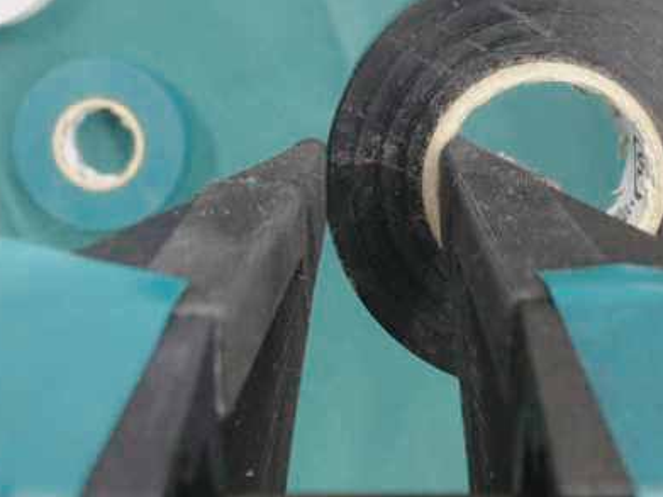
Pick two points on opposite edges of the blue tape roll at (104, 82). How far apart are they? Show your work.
True span ≈ 7.2 cm
Edge pixels: (14, 145), (185, 145)
Apparent span = 185 - 14 = 171 px
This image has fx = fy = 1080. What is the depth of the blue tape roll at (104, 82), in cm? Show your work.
Distance from the camera = focal length × true span / apparent span = 1080 × 7.2 / 171 = 45.5 cm
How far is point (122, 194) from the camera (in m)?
0.452
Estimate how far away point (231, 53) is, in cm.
46.2
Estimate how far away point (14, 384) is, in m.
0.078
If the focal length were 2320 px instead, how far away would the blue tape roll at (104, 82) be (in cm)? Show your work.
Distance from the camera = focal length × true span / apparent span = 2320 × 7.2 / 171 = 97.7 cm
